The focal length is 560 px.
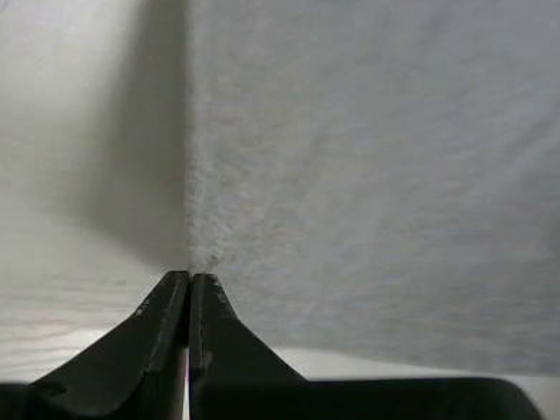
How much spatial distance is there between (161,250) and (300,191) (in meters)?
0.067

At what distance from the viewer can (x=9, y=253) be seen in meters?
0.190

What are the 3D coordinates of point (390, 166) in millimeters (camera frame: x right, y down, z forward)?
(51, -20, 270)

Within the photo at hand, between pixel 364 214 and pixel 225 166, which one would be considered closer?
pixel 225 166

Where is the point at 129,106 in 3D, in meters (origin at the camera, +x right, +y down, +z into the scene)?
(-0.057, -0.039, 0.209)

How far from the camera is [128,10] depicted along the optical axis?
20.4cm

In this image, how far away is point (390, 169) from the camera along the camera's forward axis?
27.0cm

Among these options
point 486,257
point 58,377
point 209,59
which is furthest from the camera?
point 486,257

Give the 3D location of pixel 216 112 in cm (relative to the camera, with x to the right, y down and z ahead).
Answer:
(-2.6, -3.9, 22.7)

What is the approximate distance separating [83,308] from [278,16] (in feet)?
0.465

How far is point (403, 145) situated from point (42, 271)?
0.561 ft

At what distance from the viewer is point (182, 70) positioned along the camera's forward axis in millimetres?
219

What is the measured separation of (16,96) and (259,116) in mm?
97

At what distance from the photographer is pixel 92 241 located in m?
0.207

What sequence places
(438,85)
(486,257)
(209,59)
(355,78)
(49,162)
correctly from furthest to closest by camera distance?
(486,257)
(438,85)
(355,78)
(209,59)
(49,162)

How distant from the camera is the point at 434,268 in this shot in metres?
0.294

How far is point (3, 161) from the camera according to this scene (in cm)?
18.5

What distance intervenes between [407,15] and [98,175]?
0.157m

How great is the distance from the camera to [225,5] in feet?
0.728

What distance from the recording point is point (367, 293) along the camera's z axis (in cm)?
27.7

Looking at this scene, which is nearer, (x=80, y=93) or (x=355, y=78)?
(x=80, y=93)

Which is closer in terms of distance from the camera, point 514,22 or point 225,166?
point 225,166

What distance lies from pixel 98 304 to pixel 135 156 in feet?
0.196
